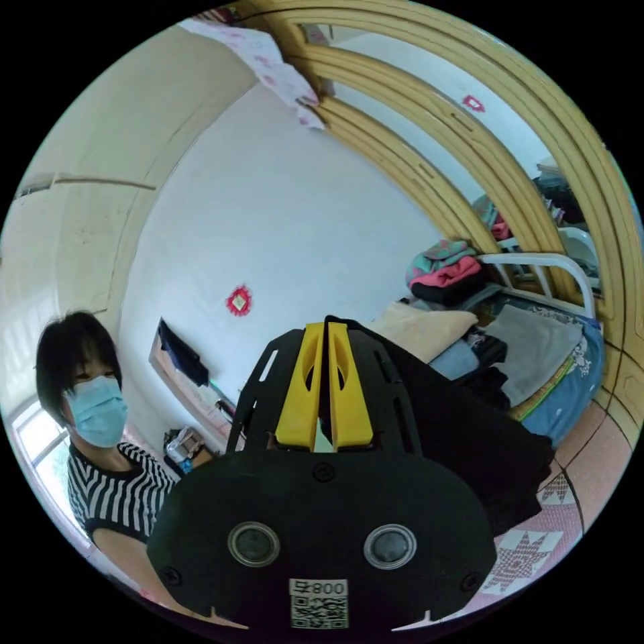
How far from the camera would you say the surface at x=164, y=309 is?

224 centimeters

How far from the camera would you say the surface at x=301, y=207 is?

152 centimeters

How far from the camera would you say the surface at x=186, y=323 is?

223 centimeters

How far from the camera would you say the surface at x=172, y=244 is?

185 centimeters

How far from the camera would you say the surface at x=360, y=157 is?

127 centimeters

How far from the camera would you say the surface at x=395, y=214 is?

141 centimeters

